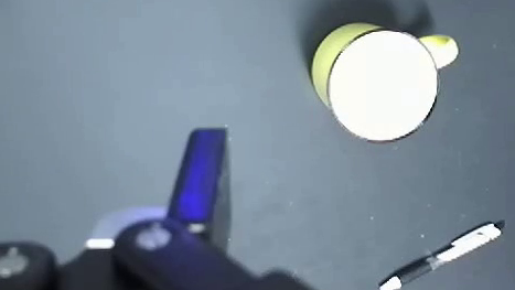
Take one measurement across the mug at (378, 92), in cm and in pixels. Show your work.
Actual size ≈ 9.4 cm
Edges: (371, 140), (389, 28)
Size in the image = √((389 - 371)² + (140 - 28)²) = 113 px
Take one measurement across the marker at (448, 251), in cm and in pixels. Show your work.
Actual size ≈ 14.1 cm
Edges: (379, 288), (504, 223)
Size in the image = √((504 - 379)² + (288 - 223)²) = 141 px
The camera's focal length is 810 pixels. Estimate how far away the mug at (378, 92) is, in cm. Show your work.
Distance from the camera = focal length × actual size / size in the image = 810 × 9.4 / 113 = 67.4 cm
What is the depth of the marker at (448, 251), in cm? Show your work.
Distance from the camera = focal length × actual size / size in the image = 810 × 14.1 / 141 = 81.0 cm
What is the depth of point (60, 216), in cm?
71.8
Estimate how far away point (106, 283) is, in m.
0.113
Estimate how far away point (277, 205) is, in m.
0.756
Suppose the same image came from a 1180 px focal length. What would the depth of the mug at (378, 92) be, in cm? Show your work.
Distance from the camera = focal length × actual size / size in the image = 1180 × 9.4 / 113 = 98.2 cm
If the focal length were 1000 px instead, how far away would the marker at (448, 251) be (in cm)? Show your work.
Distance from the camera = focal length × actual size / size in the image = 1000 × 14.1 / 141 = 100.0 cm
